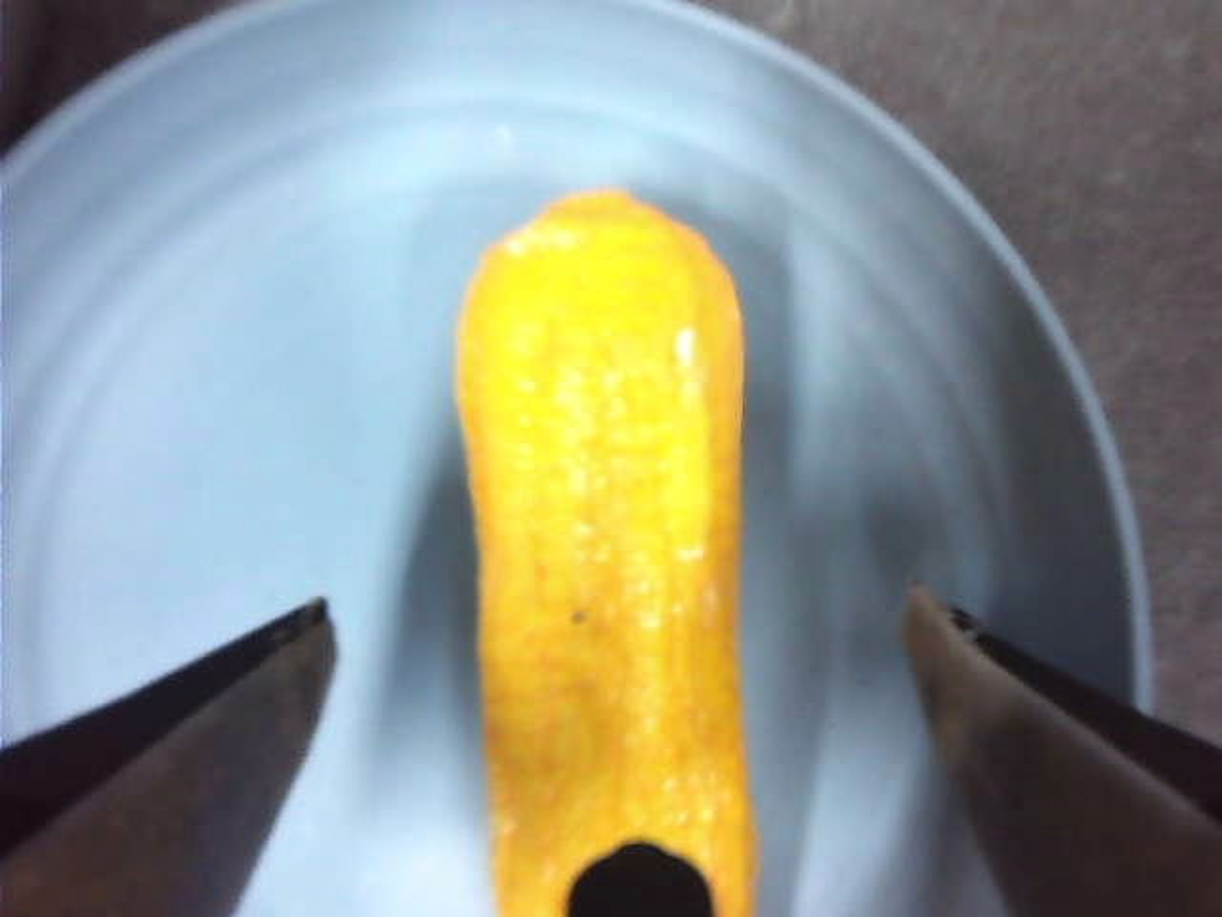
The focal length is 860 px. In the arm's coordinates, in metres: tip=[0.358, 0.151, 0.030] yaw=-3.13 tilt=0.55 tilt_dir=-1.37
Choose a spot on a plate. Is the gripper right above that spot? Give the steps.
Plate: pixel (231, 344)
Going straight down, the gripper lands at: (625, 622)
Offset right in the image ~ -0.072 m
Offset up in the image ~ 0.048 m
Image right, in the arm's axes = (cos(yaw), sin(yaw)) = (cos(-3.13), sin(-3.13)) = (-1.000, -0.012)
Image up, in the arm's axes = (-sin(yaw), cos(yaw)) = (0.012, -1.000)
Move = offset right * image right + offset up * image up = -0.072 * (-1.000, -0.012) + 0.048 * (0.012, -1.000) = (0.073, -0.047) m
Target = tip + move = (0.358, 0.151) + (0.073, -0.047) = (0.431, 0.104) m
Distance to move = sqrt(0.073**2 + (-0.047)**2) = 0.087 m
Lined up (within 0.02 m)? 0.087 >= 0.02, so no
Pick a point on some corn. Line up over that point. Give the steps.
Corn: pixel (602, 518)
Going straight down, the gripper lands at: (625, 622)
Offset right in the image ~ -0.001 m
Offset up in the image ~ 0.014 m
Image right, in the arm's axes = (cos(yaw), sin(yaw)) = (cos(-3.13), sin(-3.13)) = (-1.000, -0.012)
Image up, in the arm's axes = (-sin(yaw), cos(yaw)) = (0.012, -1.000)
Move = offset right * image right + offset up * image up = -0.001 * (-1.000, -0.012) + 0.014 * (0.012, -1.000) = (0.001, -0.014) m
Target = tip + move = (0.358, 0.151) + (0.001, -0.014) = (0.359, 0.137) m
Distance to move = sqrt(0.001**2 + (-0.014)**2) = 0.014 m
Already lined up (within 0.02 m)? 0.014 < 0.02, so yes
